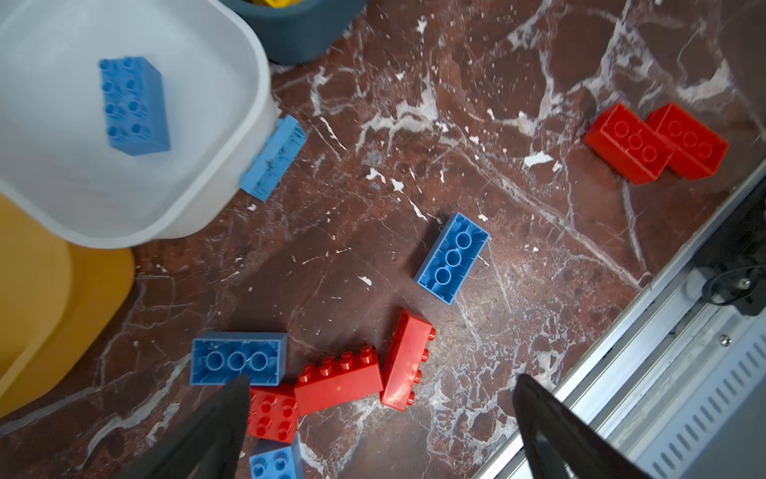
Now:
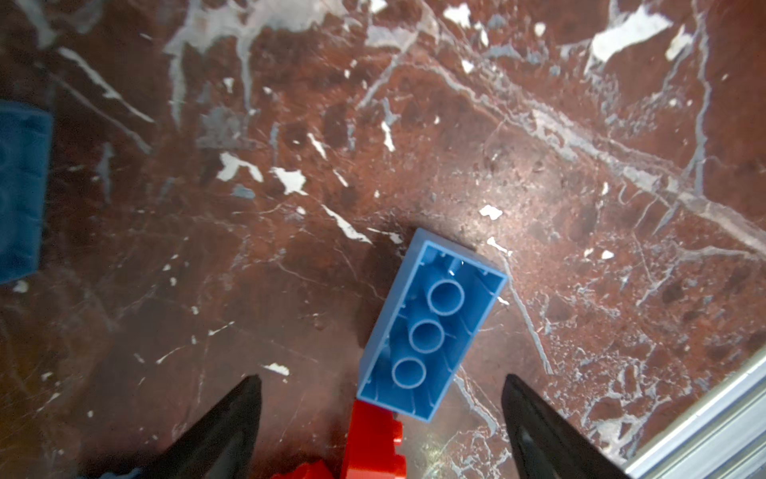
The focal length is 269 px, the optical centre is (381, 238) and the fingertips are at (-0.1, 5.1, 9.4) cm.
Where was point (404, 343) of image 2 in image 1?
[443, 259]
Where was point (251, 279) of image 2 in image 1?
[367, 227]
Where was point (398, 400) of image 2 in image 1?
[436, 289]
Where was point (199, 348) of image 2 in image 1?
[328, 259]
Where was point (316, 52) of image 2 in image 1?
[419, 140]
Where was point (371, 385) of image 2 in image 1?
[425, 277]
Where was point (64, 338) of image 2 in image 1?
[259, 239]
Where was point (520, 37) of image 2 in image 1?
[497, 151]
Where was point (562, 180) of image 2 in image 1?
[514, 209]
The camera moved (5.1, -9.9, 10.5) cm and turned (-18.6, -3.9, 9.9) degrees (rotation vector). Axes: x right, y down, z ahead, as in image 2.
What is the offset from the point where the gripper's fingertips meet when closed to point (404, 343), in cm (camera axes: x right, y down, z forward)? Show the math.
Same point in image 1: (443, 259)
Lens distortion: small
With the camera's turn undone = (443, 259) rotated by (18.6, 3.9, -9.9) degrees = (460, 157)
Shift in y = 157 - 343 = -186 px
Pixels from centre = 157 - 238 = -81 px
Depth = (focal length * move down - pixels from centre * move ahead) / shift = (269 * (-9.9) - (-81) * 10.5) / (-186) = (-2663.1 - (-850.5)) / (-186) = -1812.6 / (-186) = 9.7 cm
Right of the camera ≈ 0.8 cm
Down from the camera ≈ 3.6 cm
From the fingertips = (right, down, depth) - fingertips = (0.8, 3.6, 9.7) - (-0.1, 5.1, 9.4) = (0.9, -1.5, 0.3) cm
Between the fingers? maybe
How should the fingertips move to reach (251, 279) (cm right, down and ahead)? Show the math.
Same point in image 1: (367, 227)
Lens distortion: small
With the camera's turn undone = (367, 227) rotated by (18.6, 3.9, -9.9) degrees = (375, 137)
Shift in y = 137 - 279 = -142 px
Pixels from centre = 137 - 238 = -101 px
Depth = (focal length * move down - pixels from centre * move ahead) / shift = (269 * (-9.9) - (-101) * 10.5) / (-142) = (-2663.1 - (-1060.5)) / (-142) = -1602.6 / (-142) = 11.3 cm
Right of the camera = (x - centre x) * depth / focal length = (251 - 381) * 11.3 / 269 = -5.5 cm
Down from the camera = (y - centre y) * depth / focal length = (279 - 238) * 11.3 / 269 = 1.7 cm
From the fingertips = (right, down, depth) - fingertips = (-5.5, 1.7, 11.3) - (-0.1, 5.1, 9.4) = (-5.4, -3.4, 1.9) cm
Between the fingers? no
